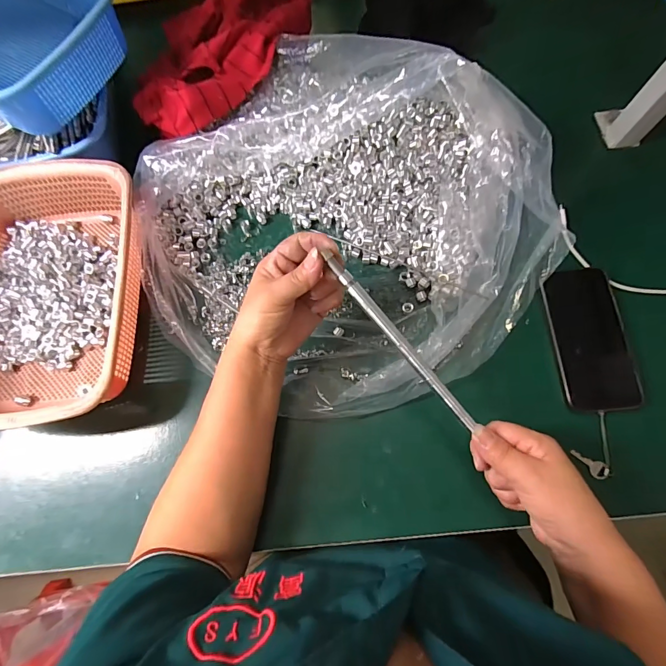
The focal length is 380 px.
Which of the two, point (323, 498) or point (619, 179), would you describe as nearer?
point (323, 498)

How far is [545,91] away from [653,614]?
0.621m

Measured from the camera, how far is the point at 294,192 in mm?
477

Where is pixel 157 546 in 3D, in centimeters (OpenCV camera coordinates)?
(-14.4, 17.5, 31.0)

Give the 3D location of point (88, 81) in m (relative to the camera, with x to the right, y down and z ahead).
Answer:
(-0.281, -0.290, 0.435)

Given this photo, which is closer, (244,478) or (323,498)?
(244,478)

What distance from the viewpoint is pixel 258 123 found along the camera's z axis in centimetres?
48.0

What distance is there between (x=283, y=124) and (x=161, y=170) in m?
0.162

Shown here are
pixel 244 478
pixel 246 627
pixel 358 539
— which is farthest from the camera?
pixel 358 539

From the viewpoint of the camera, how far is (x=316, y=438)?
15.98 inches

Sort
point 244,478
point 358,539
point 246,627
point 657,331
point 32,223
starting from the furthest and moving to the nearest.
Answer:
point 32,223, point 657,331, point 358,539, point 244,478, point 246,627

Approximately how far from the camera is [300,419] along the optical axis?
410mm

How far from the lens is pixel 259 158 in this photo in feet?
1.574

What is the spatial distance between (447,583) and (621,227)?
473 mm

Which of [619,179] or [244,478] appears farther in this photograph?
[619,179]

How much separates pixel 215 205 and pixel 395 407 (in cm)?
33.6

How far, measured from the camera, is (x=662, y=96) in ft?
1.354

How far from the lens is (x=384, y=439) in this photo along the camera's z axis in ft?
1.314

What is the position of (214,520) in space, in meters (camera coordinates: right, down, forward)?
(-0.098, 0.156, 0.314)

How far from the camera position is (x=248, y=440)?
1.120 feet

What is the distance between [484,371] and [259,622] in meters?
0.314

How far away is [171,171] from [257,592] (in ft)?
1.506

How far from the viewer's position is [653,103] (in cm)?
42.4
